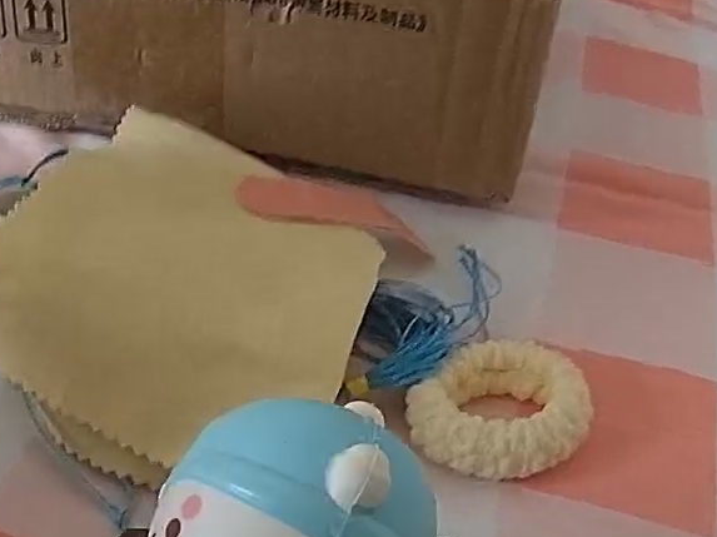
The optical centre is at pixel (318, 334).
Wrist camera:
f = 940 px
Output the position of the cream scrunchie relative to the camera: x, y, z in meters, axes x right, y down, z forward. (0.045, 0.026, 0.211)
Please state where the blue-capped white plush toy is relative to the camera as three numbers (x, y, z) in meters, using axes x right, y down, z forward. (0.000, 0.022, 0.122)
